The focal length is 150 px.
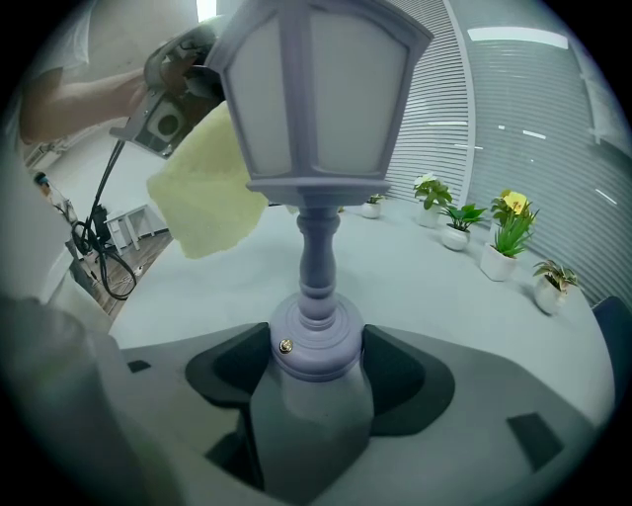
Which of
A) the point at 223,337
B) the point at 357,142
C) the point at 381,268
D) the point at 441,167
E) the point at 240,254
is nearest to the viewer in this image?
the point at 357,142

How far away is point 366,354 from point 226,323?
4.84 inches

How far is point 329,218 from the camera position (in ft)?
0.19

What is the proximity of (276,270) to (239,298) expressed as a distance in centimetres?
6.3

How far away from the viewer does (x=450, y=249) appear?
0.809 ft

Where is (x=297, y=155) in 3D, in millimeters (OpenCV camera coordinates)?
(-4, -26, 36)

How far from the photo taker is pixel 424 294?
0.488 feet

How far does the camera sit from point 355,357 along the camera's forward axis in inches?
3.53

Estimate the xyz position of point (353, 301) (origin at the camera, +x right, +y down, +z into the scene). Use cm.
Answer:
(4.0, 5.2, 14.7)

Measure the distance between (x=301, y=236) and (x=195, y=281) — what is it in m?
0.20

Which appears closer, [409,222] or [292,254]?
[292,254]

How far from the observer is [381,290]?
0.528 ft

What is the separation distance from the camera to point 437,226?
14.69 inches

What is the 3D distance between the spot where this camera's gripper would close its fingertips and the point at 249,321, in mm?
58

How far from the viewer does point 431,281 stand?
0.551 ft

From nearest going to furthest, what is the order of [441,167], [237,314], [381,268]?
[237,314] < [381,268] < [441,167]

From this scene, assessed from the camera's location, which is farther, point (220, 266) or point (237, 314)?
point (220, 266)

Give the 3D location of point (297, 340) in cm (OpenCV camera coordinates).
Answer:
(-1.1, 5.6, 8.5)

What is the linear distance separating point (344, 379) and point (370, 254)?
0.19 meters

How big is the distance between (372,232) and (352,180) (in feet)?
0.99

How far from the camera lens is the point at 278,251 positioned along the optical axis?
9.65 inches

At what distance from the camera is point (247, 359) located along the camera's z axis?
6.5 cm

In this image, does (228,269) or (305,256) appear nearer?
(305,256)

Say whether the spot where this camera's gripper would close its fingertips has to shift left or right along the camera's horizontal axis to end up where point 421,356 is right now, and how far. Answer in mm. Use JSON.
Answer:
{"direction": "right", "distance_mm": 51}

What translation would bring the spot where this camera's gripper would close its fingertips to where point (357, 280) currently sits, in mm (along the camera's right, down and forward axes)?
(61, -18, 73)

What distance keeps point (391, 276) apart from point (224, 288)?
0.700ft

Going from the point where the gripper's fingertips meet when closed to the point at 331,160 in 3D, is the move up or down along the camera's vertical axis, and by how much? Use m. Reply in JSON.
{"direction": "up", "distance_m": 0.079}
